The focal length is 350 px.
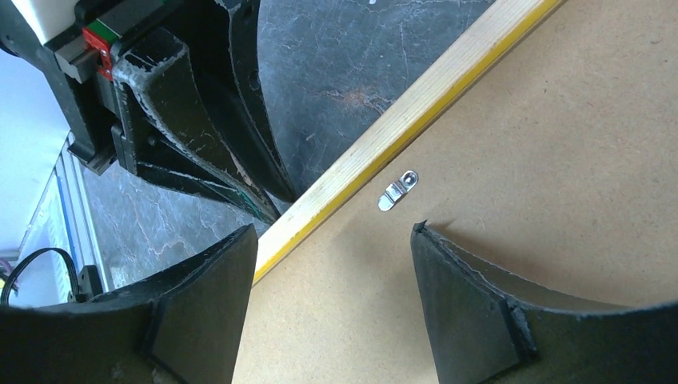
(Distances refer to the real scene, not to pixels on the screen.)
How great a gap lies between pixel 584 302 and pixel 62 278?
56.5cm

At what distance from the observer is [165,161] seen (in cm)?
16.5

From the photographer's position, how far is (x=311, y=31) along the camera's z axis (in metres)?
0.219

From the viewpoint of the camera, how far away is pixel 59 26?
98mm

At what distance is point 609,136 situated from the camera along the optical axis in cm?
12.2

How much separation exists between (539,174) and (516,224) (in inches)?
0.83

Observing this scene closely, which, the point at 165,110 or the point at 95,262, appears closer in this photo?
the point at 165,110

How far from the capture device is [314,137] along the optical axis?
21.0 cm

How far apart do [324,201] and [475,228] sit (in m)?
0.074

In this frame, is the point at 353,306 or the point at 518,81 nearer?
the point at 518,81

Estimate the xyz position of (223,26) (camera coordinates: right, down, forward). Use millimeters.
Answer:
(-43, -63, 129)

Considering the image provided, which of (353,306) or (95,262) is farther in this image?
(95,262)

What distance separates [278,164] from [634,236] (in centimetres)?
15.6

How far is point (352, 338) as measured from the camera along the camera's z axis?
171 mm

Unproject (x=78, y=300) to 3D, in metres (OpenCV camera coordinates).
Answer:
(-0.281, 0.116, 0.372)

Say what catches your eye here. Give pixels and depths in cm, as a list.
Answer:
- small metal turn clip (398,190): 16.3 cm

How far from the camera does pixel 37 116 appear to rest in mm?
458

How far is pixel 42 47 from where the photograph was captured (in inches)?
3.88
